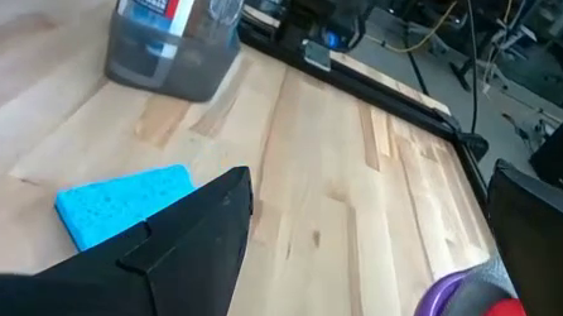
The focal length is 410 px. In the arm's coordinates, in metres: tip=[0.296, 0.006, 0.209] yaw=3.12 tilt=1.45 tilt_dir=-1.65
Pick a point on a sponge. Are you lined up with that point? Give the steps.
Sponge: at (125, 204)
Spot straight below the gripper: below the picture
Offset right in the picture ~ -0.097 m
Offset up in the picture ~ 0.161 m
Picture right, in the arm's axes = (cos(yaw), sin(yaw)) = (cos(3.12), sin(3.12)) = (-1.000, 0.022)
Picture up, in the arm's axes = (-sin(yaw), cos(yaw)) = (-0.022, -1.000)
Move = offset right * picture right + offset up * picture up = -0.097 * (-1.000, 0.022) + 0.161 * (-0.022, -1.000) = (0.093, -0.163) m
Target = tip + move = (0.296, 0.006) + (0.093, -0.163) = (0.389, -0.157) m
Length of the move = sqrt(0.093**2 + (-0.163)**2) = 0.188 m
Lined up (within 0.02 m)? 0.188 >= 0.02, so no
